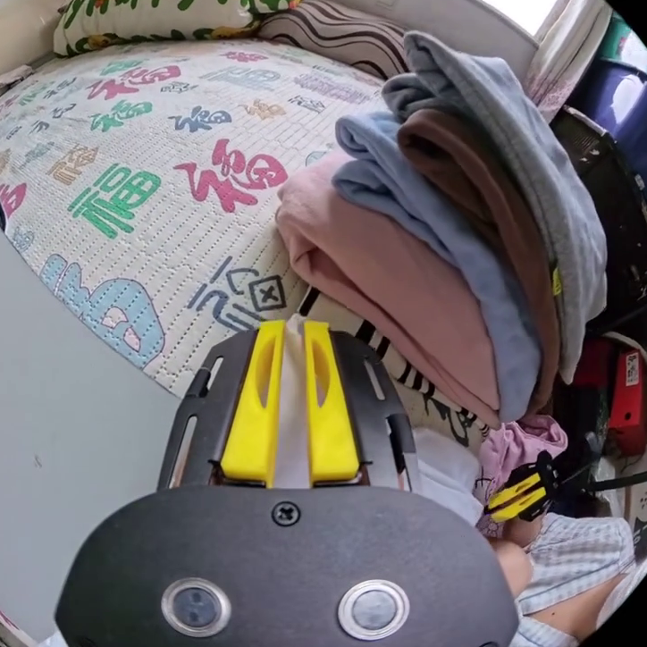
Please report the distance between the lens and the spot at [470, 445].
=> I'd estimate 26.7 cm.
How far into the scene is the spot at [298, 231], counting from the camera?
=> It's roughly 21.2 cm from the lens.
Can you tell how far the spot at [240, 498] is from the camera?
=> About 4.7 cm from the camera.
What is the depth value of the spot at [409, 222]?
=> About 21.5 cm.
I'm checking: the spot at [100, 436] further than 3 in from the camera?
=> Yes.
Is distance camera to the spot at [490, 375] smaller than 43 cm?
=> Yes.
